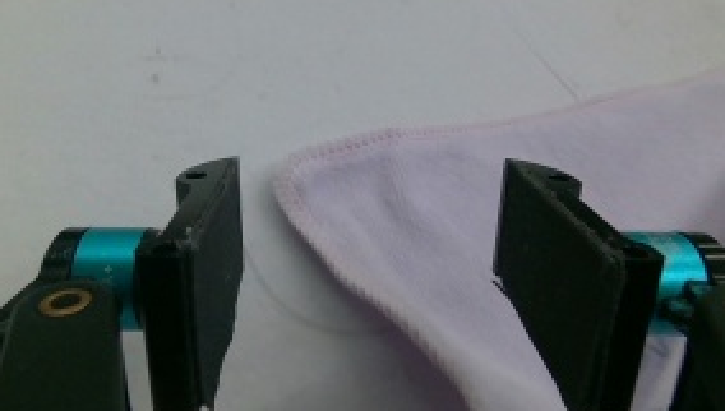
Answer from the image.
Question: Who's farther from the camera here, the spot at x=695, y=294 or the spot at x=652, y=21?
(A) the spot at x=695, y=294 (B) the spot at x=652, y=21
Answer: B

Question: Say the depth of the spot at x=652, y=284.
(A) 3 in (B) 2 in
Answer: A

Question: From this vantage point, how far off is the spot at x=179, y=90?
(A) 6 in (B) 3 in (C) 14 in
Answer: A

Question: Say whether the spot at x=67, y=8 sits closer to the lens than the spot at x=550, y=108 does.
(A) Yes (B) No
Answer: A

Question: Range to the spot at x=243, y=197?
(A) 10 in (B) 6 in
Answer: B

